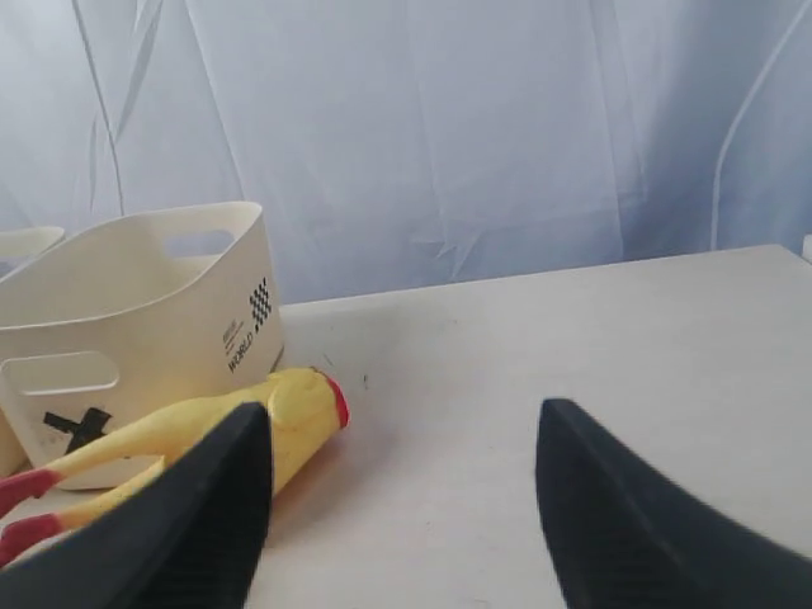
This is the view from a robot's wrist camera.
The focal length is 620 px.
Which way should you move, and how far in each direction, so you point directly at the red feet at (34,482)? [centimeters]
Left: 20.5 centimetres / down: 16.0 centimetres
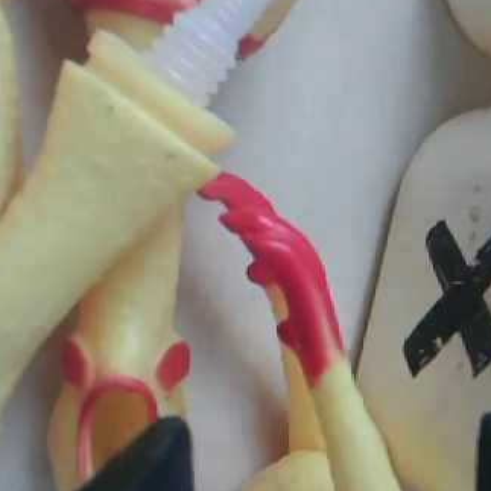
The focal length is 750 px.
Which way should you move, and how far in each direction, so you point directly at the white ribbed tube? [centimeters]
Left: 3.0 centimetres / up: 5.8 centimetres
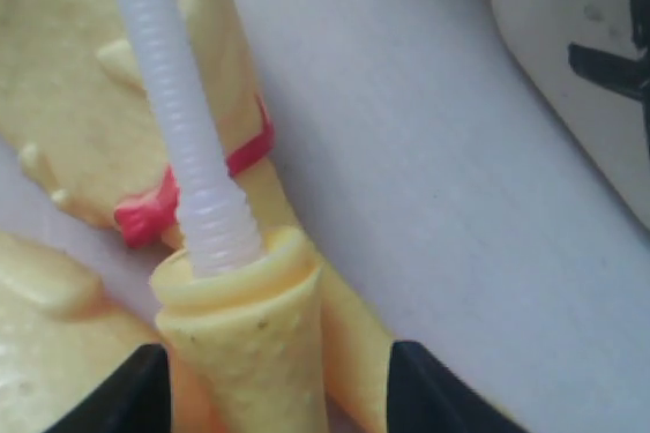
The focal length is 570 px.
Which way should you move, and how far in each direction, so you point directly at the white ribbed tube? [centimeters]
Left: 1.2 centimetres / up: 2.7 centimetres
